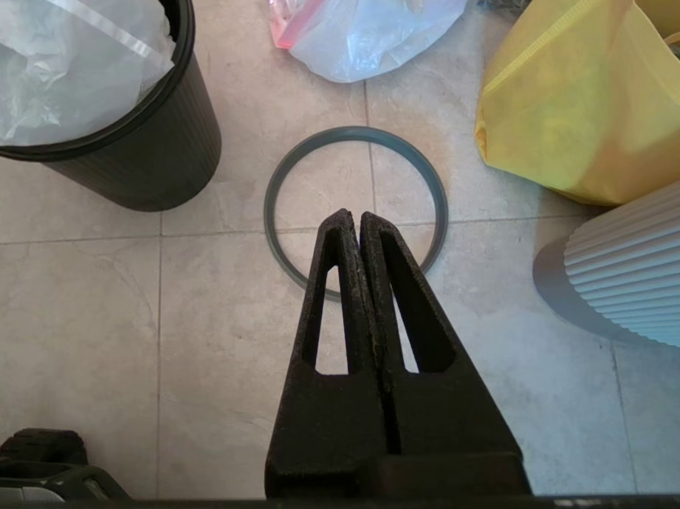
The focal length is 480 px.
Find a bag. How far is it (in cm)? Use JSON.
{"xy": [366, 21], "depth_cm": 59.1}
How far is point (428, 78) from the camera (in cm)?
71.4
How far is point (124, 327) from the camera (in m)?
0.646
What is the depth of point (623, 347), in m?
0.652
